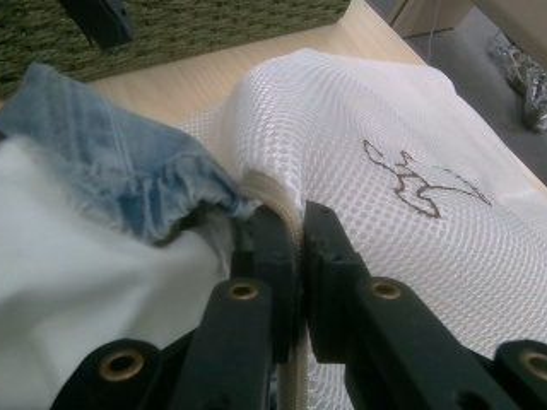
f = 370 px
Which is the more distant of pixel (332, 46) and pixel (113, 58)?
Pixel (332, 46).

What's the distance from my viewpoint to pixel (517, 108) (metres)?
1.64 m.

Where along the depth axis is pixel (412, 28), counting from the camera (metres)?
1.60 m.

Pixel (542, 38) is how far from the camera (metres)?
1.31 m.

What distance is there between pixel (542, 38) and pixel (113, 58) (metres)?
1.54 m.

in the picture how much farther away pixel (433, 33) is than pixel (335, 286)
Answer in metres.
1.65 m.

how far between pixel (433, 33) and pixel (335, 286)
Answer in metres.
1.97 m.

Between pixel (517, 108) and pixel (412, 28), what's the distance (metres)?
0.57 m.

